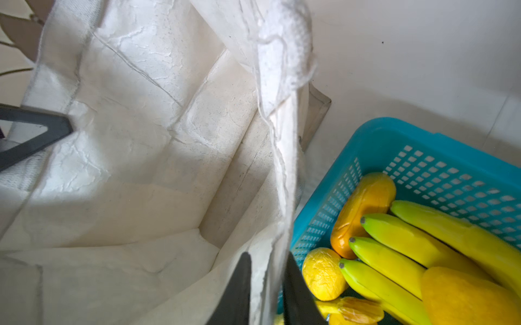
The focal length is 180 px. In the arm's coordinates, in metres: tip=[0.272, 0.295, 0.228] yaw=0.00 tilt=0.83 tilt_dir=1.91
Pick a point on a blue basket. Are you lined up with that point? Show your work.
Blue basket: pixel (445, 176)
Going straight down, the gripper lands at: (301, 239)
Offset right in the picture ≈ 0.154 m
Offset up in the picture ≈ 0.061 m
Picture right, in the arm's axes = (cos(yaw), sin(yaw)) = (cos(0.00), sin(0.00)) = (1.000, 0.000)
Picture up, in the arm's axes = (-sin(yaw), cos(yaw)) = (0.000, 1.000)
Move = offset right × picture right + offset up × picture up = 0.154 × (1.000, 0.000) + 0.061 × (0.000, 1.000) = (0.154, 0.061) m
Target = tip + move = (0.272, 0.295) + (0.154, 0.061) = (0.426, 0.356) m
Distance to move = √(0.154² + 0.061²) = 0.166 m
Lined up (within 0.02 m)? 0.166 ≥ 0.02, so no
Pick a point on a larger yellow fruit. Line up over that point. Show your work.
Larger yellow fruit: pixel (324, 280)
Going straight down, the gripper lands at: (301, 239)
Offset right in the picture ≈ 0.019 m
Offset up in the picture ≈ -0.046 m
Picture right, in the arm's axes = (cos(yaw), sin(yaw)) = (cos(0.00), sin(0.00)) = (1.000, 0.000)
Picture up, in the arm's axes = (-sin(yaw), cos(yaw)) = (0.000, 1.000)
Move = offset right × picture right + offset up × picture up = 0.019 × (1.000, 0.000) + (-0.046) × (0.000, 1.000) = (0.019, -0.046) m
Target = tip + move = (0.272, 0.295) + (0.019, -0.046) = (0.291, 0.249) m
Distance to move = √(0.019² + (-0.046)²) = 0.050 m
Lined up before moving (within 0.02 m)? 0.050 ≥ 0.02, so no
